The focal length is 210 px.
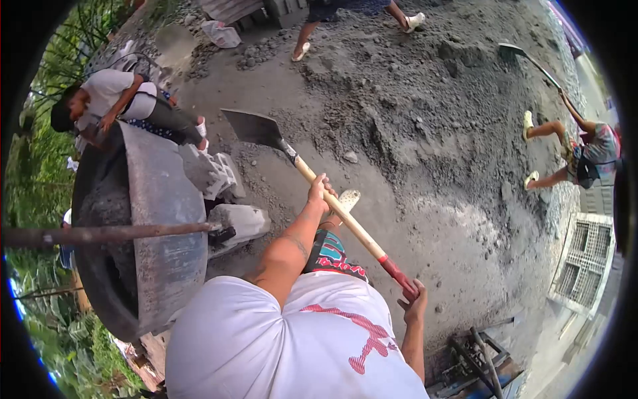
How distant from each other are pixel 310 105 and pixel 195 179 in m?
1.088

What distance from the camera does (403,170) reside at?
1.404 meters

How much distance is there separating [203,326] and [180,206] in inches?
35.63

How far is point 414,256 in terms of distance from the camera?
1.406 metres

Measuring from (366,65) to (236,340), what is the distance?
6.297ft

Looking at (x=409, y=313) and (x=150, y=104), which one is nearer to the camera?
(x=409, y=313)

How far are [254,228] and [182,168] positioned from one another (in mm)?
582

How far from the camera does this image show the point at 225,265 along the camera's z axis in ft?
5.470

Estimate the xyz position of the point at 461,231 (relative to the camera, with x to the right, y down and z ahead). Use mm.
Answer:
(1200, 208, 1388)

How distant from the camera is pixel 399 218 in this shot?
143.6cm

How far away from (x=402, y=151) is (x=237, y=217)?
119.7 cm

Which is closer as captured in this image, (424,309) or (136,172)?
(424,309)

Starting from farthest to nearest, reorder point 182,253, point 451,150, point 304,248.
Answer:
1. point 451,150
2. point 182,253
3. point 304,248

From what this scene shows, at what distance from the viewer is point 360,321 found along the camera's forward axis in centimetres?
29.9

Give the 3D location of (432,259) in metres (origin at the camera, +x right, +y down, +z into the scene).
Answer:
(0.909, 0.412, 1.387)

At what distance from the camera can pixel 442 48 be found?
1047 millimetres

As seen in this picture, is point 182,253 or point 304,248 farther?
point 182,253

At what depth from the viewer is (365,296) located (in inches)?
15.76

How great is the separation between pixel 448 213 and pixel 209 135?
2279 millimetres

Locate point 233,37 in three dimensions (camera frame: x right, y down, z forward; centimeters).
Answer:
(-107.7, -217.4, 181.1)

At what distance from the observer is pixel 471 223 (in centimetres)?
138.6

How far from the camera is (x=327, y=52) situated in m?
1.537

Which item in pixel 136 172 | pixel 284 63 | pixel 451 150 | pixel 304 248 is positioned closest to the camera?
pixel 304 248
